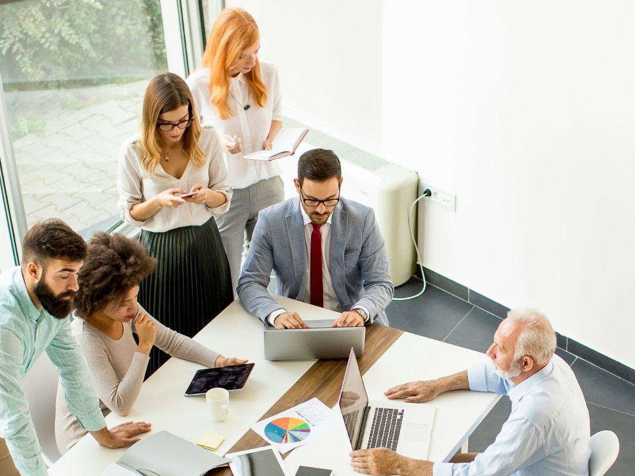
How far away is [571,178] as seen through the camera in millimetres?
3782

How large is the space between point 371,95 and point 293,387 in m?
2.53

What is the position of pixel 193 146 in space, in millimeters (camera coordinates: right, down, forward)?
(-543, -402, 3189)

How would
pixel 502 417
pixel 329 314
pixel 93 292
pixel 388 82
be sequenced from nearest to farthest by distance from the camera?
1. pixel 93 292
2. pixel 329 314
3. pixel 502 417
4. pixel 388 82

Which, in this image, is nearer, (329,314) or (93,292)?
(93,292)

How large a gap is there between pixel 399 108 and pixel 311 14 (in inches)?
33.9

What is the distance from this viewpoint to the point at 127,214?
10.5 feet

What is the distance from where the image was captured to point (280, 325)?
2908 millimetres

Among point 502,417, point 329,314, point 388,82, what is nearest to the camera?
point 329,314

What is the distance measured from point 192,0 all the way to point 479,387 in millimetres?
3270

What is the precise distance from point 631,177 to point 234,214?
196 cm

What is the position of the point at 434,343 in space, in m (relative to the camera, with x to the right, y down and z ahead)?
(0.46, 0.42, 2.91)

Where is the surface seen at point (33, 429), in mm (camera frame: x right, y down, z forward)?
(-862, 583, 2209)

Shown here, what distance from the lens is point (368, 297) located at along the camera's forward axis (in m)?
3.07

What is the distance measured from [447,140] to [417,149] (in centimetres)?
26

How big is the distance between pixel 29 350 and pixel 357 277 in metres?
1.47

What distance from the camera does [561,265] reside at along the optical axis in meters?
3.98

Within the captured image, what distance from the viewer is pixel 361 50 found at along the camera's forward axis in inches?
181

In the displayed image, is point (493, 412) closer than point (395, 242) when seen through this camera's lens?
Yes

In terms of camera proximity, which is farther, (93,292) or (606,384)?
(606,384)

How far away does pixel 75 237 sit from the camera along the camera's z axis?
2199 millimetres

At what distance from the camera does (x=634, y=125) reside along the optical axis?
3441 mm

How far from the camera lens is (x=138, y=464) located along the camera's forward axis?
2.32 meters
